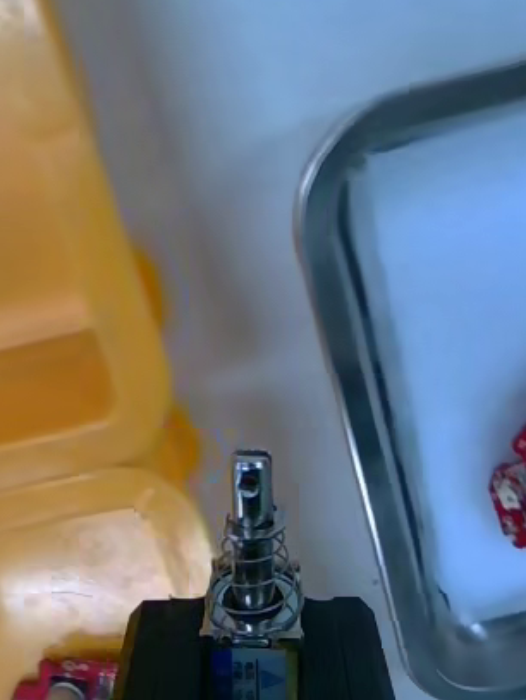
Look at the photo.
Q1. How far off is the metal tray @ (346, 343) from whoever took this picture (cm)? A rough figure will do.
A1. 23 cm

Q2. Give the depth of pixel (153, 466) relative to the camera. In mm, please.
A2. 275 mm

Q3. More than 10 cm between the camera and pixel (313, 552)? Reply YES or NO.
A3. YES

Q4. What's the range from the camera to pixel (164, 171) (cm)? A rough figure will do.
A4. 23 cm

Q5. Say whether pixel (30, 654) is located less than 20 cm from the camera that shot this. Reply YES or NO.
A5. NO

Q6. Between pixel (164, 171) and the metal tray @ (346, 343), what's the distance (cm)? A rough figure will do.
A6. 9 cm

